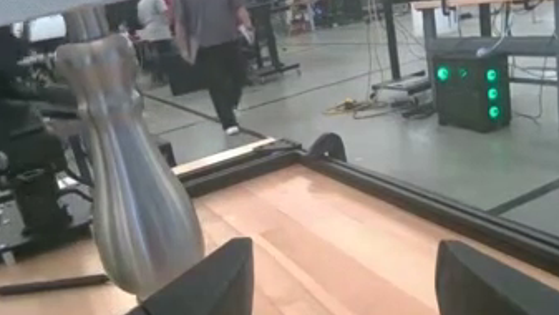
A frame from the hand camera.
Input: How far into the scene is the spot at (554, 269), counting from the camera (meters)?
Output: 0.418 m
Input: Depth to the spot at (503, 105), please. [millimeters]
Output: 3354 mm
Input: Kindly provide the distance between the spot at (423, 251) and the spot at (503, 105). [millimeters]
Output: 3159 mm
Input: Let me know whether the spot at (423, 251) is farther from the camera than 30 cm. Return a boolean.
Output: True
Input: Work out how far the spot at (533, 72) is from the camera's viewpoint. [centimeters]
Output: 366.9 cm
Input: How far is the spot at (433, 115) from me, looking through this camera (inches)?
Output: 150.2 in
